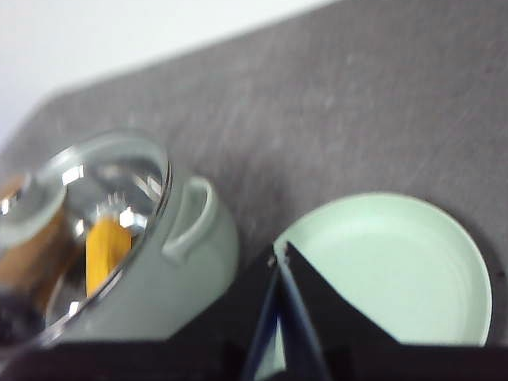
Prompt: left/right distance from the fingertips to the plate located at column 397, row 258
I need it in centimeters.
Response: With respect to the gripper tips, the lateral displacement of the plate located at column 397, row 258 is 10.1 centimeters to the right.

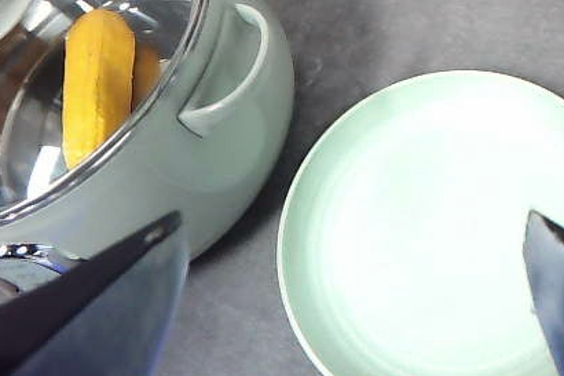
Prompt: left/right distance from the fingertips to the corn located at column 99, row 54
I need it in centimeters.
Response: With respect to the gripper tips, the lateral displacement of the corn located at column 99, row 54 is 16.7 centimeters to the left.

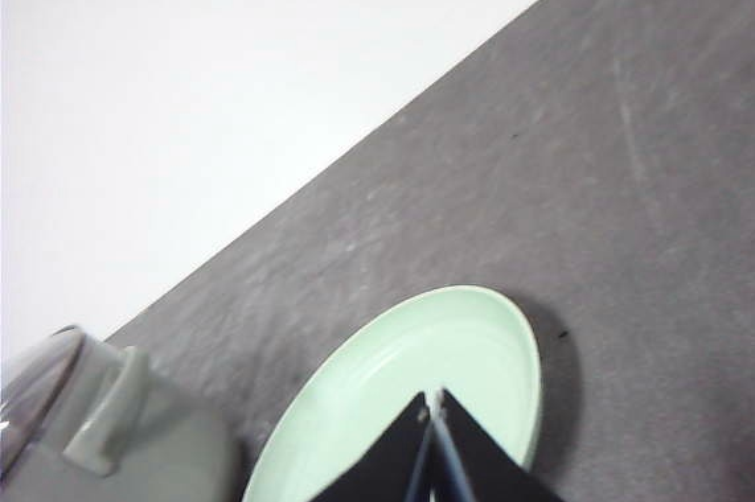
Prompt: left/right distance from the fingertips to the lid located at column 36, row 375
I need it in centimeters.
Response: With respect to the gripper tips, the lateral displacement of the lid located at column 36, row 375 is 29.5 centimeters to the left.

